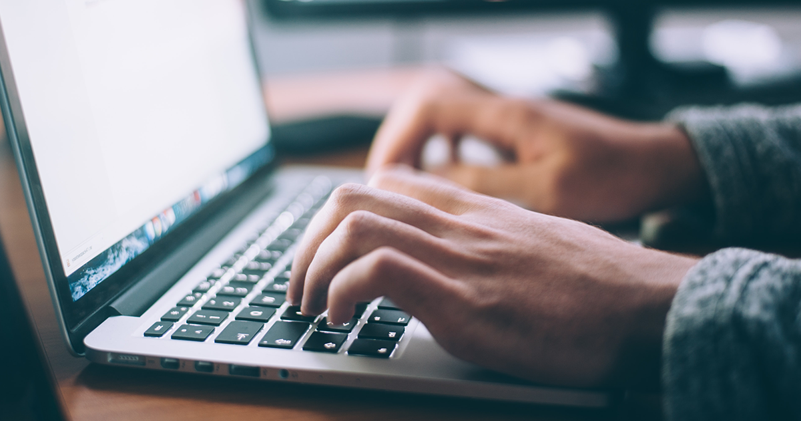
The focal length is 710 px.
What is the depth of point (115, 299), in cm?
32.2
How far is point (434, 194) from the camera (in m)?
0.342
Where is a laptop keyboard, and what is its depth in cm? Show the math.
Location: (268, 297)
Opposite edges: (177, 302), (408, 314)
Size in pixels = √((408 - 177)² + (314 - 302)²) = 231 px
True size ≈ 10.2 cm
Depth = focal length × true size / size in pixels = 710 × 10.2 / 231 = 31.4 cm
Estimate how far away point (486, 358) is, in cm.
27.1
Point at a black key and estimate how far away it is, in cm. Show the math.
Location: (284, 334)
Opposite edges: (259, 343), (311, 325)
Size in pixels = √((311 - 259)² + (343 - 325)²) = 55 px
True size ≈ 2.3 cm
Depth = focal length × true size / size in pixels = 710 × 2.3 / 55 = 29.7 cm
